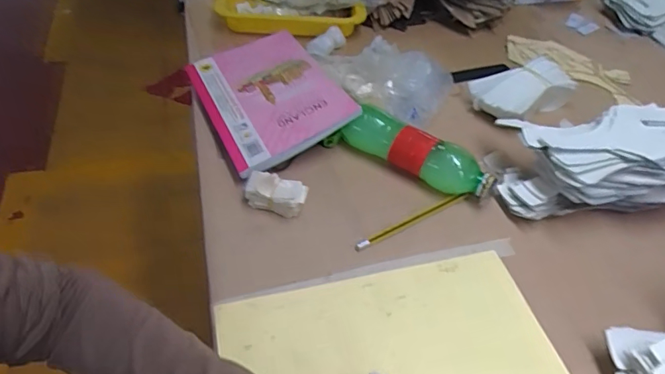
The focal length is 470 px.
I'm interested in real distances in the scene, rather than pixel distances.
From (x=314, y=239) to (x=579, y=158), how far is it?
30.2 centimetres

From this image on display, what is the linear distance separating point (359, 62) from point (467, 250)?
1.005 ft

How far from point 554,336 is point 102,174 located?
4.579 feet

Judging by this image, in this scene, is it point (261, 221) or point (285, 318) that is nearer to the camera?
point (285, 318)

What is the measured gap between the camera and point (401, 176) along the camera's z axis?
1.920ft

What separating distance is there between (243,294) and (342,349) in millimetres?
115

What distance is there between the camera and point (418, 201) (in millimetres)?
565

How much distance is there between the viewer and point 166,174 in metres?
1.387

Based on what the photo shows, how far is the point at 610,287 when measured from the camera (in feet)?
1.643

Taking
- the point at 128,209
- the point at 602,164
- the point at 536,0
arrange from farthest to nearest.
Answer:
the point at 128,209, the point at 536,0, the point at 602,164

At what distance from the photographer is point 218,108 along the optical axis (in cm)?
63.3

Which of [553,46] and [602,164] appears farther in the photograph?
[553,46]

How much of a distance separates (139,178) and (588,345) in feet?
4.276

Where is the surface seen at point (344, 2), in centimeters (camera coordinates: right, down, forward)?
(2.0, -31.2, 79.5)

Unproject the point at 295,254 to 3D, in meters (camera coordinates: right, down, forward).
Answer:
(-0.040, 0.074, 0.514)

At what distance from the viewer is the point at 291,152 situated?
22.53 inches

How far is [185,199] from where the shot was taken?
1361 mm

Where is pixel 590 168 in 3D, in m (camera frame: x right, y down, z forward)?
(0.277, -0.020, 0.505)

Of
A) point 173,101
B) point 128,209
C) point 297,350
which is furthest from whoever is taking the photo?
point 173,101

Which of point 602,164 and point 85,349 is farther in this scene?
point 602,164

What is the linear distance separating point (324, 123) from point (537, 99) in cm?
31.0

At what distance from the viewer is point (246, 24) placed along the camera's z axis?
0.765 meters

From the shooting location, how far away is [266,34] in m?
0.767
